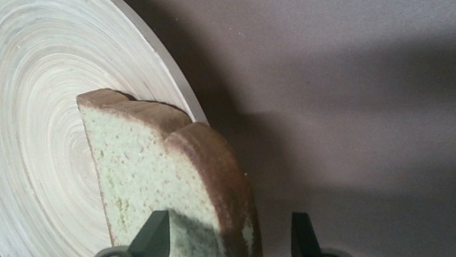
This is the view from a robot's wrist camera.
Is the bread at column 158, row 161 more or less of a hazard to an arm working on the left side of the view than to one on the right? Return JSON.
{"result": "more"}
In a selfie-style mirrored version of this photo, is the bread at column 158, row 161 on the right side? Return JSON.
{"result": "yes"}
